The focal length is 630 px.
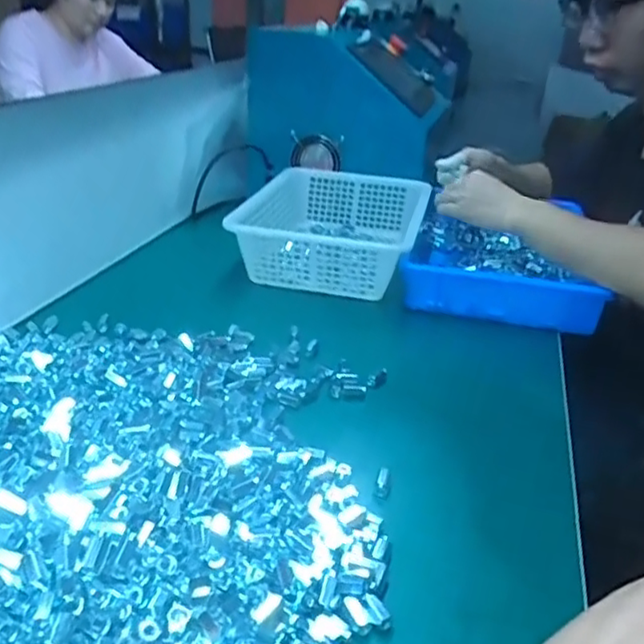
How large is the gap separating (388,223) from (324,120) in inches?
7.51

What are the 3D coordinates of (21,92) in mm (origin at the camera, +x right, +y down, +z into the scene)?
(-857, -654, 1808)

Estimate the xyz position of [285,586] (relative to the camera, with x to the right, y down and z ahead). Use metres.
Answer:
(-0.022, 0.158, 0.378)

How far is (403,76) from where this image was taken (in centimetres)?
115.5

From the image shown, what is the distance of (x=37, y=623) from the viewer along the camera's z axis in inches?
12.30

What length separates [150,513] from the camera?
0.38 metres

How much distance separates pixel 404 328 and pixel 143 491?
45.5 cm

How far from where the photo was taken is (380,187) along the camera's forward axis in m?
0.99

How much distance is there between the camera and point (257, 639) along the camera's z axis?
349mm

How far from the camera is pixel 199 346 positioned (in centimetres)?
64.8

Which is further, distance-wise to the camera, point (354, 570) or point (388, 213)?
point (388, 213)

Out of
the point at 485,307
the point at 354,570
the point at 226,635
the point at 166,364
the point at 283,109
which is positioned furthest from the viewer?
the point at 283,109

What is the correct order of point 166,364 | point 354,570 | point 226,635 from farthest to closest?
point 166,364 → point 354,570 → point 226,635

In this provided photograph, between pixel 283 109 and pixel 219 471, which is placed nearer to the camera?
pixel 219 471

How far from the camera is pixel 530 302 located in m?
0.73

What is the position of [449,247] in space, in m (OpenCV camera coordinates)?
(0.198, -0.115, 0.985)

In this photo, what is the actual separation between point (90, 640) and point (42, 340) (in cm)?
39.0

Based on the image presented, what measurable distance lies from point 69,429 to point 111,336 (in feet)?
0.59

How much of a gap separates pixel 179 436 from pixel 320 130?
65.4 cm

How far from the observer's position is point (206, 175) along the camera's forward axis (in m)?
1.10

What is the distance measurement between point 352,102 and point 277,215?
213 mm

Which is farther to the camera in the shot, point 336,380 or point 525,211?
point 525,211

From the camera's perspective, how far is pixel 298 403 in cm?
58.6
